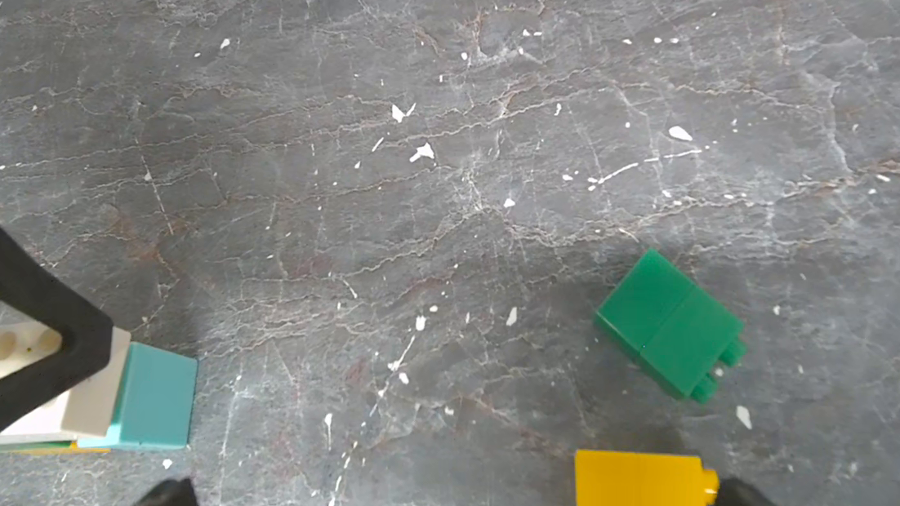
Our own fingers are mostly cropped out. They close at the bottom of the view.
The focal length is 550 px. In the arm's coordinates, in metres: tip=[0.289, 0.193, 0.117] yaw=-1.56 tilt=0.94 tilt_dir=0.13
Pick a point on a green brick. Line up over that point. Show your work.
Green brick: pixel (678, 332)
Spot straight below the gripper: (514, 498)
Offset right in the picture ≈ 0.060 m
Offset up in the picture ≈ 0.047 m
Picture right, in the arm's axes = (cos(yaw), sin(yaw)) = (cos(-1.56), sin(-1.56)) = (0.011, -1.000)
Picture up, in the arm's axes = (-sin(yaw), cos(yaw)) = (1.000, 0.011)
Move = offset right × picture right + offset up × picture up = 0.060 × (0.011, -1.000) + 0.047 × (1.000, 0.011) = (0.048, -0.059) m
Target = tip + move = (0.289, 0.193) + (0.048, -0.059) = (0.337, 0.134) m
Length of the move = √(0.048² + (-0.059)²) = 0.076 m
Lined up to begin with (within 0.02 m)? 0.076 ≥ 0.02, so no
